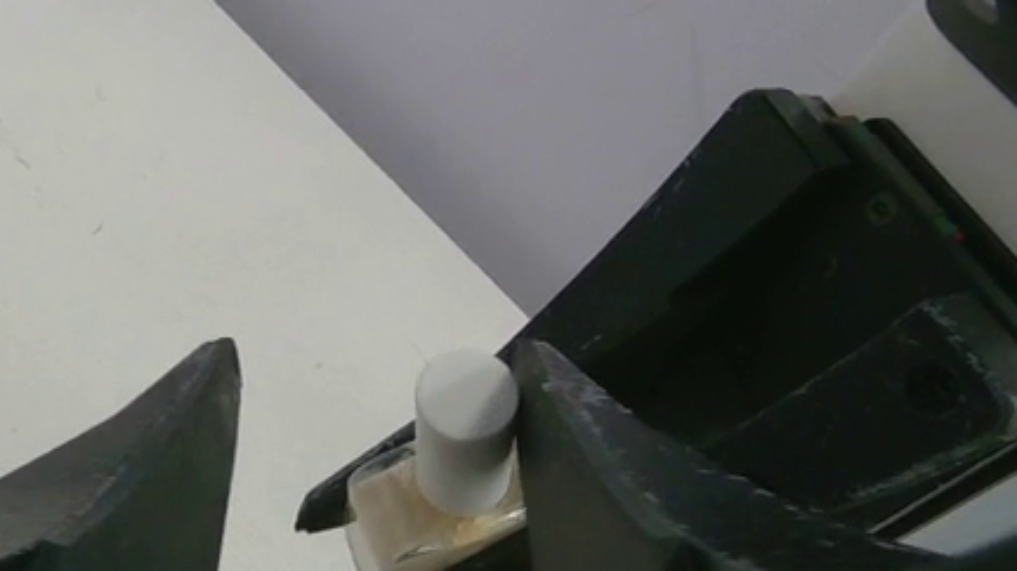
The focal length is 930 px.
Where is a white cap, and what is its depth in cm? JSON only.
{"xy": [466, 388], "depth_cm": 14.2}
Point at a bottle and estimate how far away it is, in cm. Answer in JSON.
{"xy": [435, 499], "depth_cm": 15.8}
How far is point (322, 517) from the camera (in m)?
0.192
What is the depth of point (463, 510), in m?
0.157
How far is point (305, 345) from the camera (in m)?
0.636
